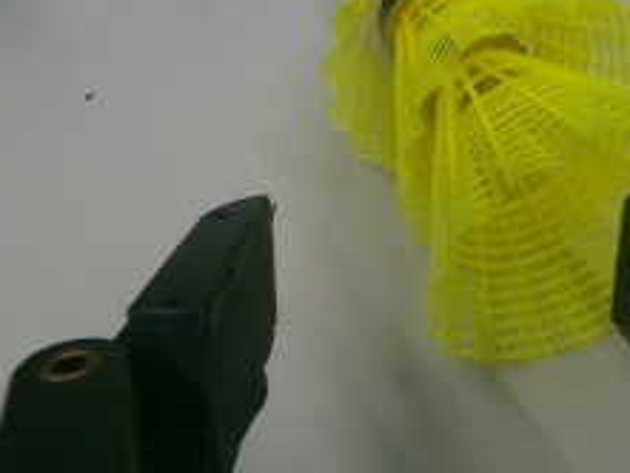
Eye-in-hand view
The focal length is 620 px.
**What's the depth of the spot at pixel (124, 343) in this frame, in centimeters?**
7.0 centimeters

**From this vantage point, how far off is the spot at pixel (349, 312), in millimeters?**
142 millimeters

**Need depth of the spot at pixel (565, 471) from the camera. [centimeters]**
11.7 centimeters

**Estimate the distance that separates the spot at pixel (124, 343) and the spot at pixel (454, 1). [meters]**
0.095 meters

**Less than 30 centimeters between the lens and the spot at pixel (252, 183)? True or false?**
True

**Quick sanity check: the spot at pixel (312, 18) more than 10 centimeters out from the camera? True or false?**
True

